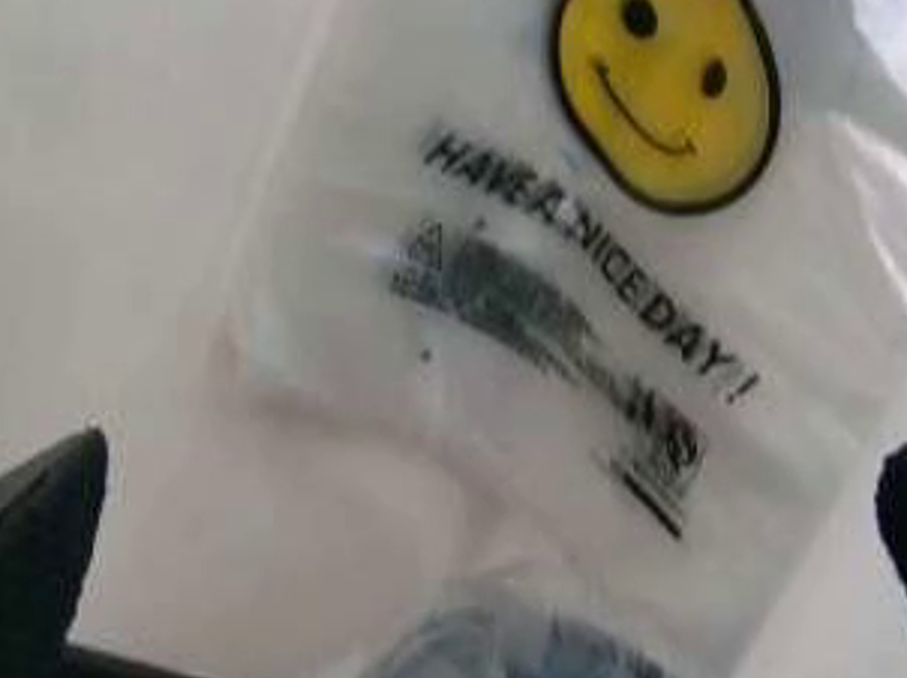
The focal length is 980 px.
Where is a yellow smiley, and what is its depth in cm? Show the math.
Pixel: (662, 52)
Edge pixels: (567, 114), (760, 30)
Span in the image = √((760 - 567)² + (114 - 30)²) = 210 px
Actual span ≈ 9.4 cm
Depth = focal length · actual span / span in the image = 980 · 9.4 / 210 = 43.9 cm
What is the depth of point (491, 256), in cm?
50.6
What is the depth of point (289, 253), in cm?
46.3
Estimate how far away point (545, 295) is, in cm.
51.6
